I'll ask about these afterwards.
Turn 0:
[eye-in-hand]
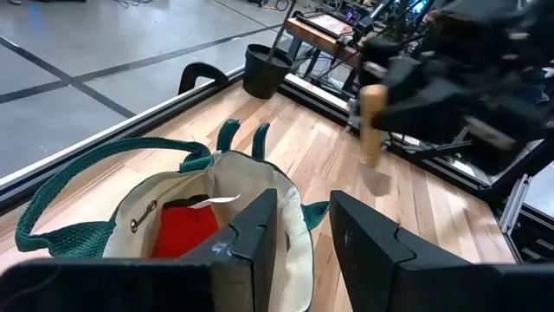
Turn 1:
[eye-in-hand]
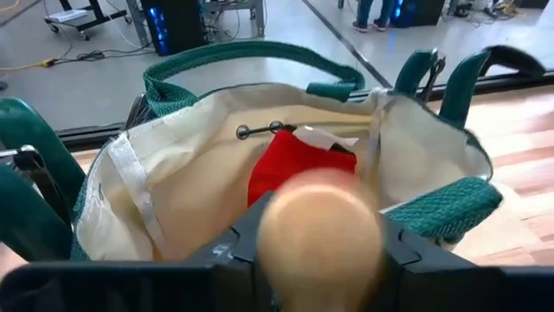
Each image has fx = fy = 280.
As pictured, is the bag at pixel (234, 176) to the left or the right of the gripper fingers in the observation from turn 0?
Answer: left
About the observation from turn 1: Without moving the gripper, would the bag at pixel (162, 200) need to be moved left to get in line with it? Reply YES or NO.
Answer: NO
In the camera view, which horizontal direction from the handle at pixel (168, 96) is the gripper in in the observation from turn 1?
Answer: right
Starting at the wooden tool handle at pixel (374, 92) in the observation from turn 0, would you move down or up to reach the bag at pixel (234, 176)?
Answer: down
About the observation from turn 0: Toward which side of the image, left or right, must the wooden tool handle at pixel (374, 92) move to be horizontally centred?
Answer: left
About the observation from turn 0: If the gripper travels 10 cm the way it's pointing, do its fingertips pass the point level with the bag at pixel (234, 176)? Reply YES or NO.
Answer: NO
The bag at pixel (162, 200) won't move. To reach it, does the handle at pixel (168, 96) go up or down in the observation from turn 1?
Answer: down
